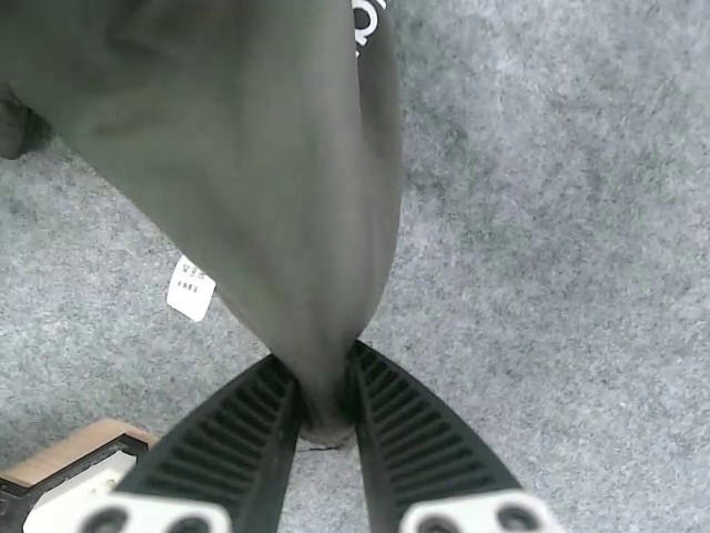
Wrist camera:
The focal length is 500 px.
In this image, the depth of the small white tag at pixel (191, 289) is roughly 9.2 in.
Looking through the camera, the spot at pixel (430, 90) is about 8.8 in away.
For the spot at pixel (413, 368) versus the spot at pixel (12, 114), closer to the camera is the spot at pixel (12, 114).
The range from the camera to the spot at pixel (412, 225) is 9.4 in.
